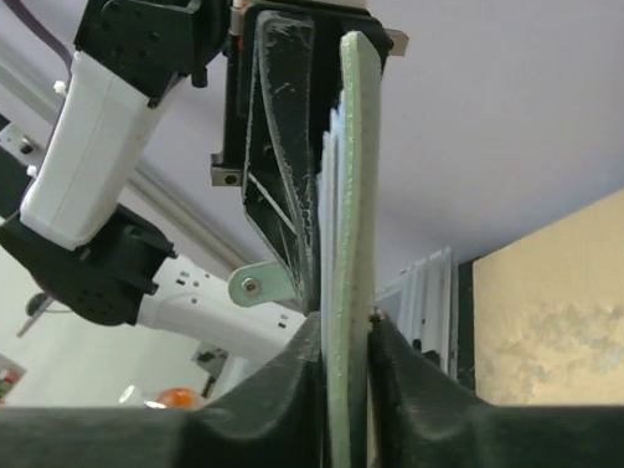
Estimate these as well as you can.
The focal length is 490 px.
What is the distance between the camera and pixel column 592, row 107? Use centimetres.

56.2 centimetres

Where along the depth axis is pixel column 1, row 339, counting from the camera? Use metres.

2.545 metres

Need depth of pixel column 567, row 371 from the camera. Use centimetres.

45.7 centimetres

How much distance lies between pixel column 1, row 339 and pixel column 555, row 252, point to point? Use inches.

108.7 inches

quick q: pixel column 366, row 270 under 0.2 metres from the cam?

yes

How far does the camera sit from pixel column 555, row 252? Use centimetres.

58.3 centimetres

